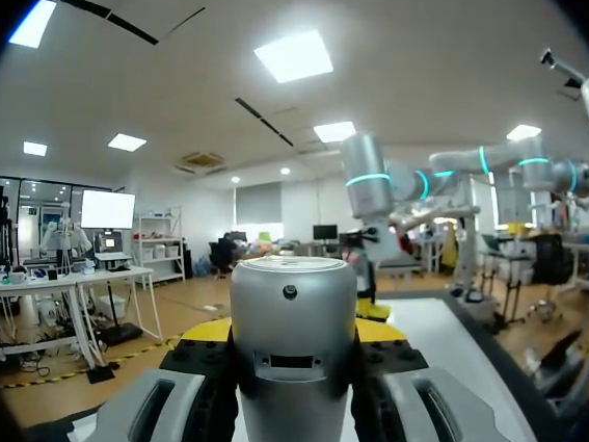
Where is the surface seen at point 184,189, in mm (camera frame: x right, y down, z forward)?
(-2828, -812, 5130)

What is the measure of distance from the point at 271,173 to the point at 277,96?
9.466ft

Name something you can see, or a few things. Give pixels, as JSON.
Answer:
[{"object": "probe", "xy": [293, 321]}]

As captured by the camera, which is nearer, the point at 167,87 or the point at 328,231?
the point at 167,87

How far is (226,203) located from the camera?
641.0cm

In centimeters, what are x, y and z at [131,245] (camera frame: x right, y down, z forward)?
(-348.7, 50.8, 374.6)

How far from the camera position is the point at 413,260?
68.98 inches

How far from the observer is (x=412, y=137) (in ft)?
11.014

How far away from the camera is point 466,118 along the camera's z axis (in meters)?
2.323

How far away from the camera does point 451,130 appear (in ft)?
9.269

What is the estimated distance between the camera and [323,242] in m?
5.272

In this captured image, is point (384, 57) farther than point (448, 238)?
No

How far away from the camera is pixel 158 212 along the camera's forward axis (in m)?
4.411

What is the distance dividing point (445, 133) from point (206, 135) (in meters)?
4.057

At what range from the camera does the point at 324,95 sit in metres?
2.342

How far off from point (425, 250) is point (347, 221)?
204.5 cm

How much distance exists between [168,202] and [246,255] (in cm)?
341.2

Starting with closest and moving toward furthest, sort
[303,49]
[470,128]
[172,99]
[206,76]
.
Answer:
[303,49] < [206,76] < [172,99] < [470,128]
